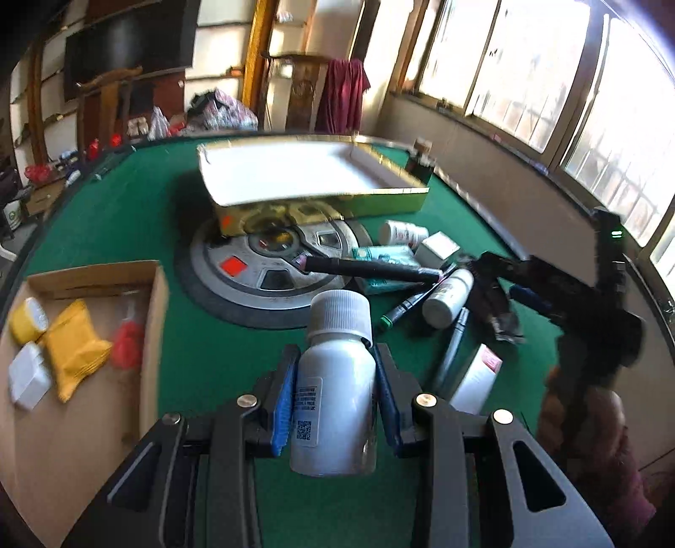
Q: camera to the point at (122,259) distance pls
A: 21.9 cm
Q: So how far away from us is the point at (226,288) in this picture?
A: 22.7 cm
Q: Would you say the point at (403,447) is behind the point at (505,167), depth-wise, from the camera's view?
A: No
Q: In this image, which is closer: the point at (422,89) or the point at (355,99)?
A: The point at (355,99)
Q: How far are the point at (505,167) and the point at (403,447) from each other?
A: 130.6 cm
